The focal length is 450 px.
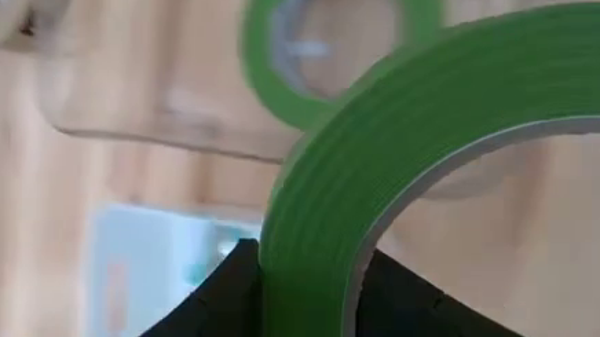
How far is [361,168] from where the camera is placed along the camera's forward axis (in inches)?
3.28

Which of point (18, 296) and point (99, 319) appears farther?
point (18, 296)

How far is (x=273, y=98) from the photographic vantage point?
0.279 meters

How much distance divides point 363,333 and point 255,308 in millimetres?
25

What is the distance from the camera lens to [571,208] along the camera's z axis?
245 mm

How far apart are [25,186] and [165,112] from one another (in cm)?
18.8

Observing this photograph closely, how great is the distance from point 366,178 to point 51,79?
0.402 m

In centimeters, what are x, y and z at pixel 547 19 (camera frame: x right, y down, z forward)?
(4.1, -2.5, 7.9)

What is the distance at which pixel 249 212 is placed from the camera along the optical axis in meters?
0.318

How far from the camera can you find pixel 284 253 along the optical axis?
0.086 meters

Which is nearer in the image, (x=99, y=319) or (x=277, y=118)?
(x=277, y=118)

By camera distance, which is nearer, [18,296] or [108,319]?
[108,319]

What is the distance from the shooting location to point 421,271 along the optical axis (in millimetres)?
276

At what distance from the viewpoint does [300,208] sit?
0.279 feet

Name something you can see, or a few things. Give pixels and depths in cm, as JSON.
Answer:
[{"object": "green tape roll", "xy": [468, 196], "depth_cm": 26.5}]

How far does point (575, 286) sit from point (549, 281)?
0.012 metres

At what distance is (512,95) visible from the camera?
3.16 inches

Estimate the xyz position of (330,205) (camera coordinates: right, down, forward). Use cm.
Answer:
(0.6, 0.7, 8.5)
